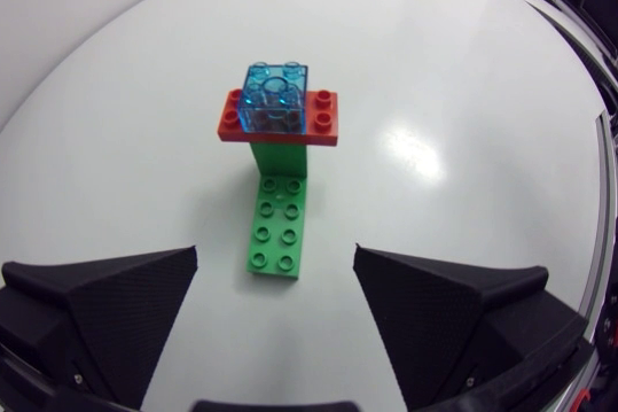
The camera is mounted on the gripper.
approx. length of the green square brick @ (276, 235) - 2.5 in
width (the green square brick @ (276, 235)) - 1.2 in
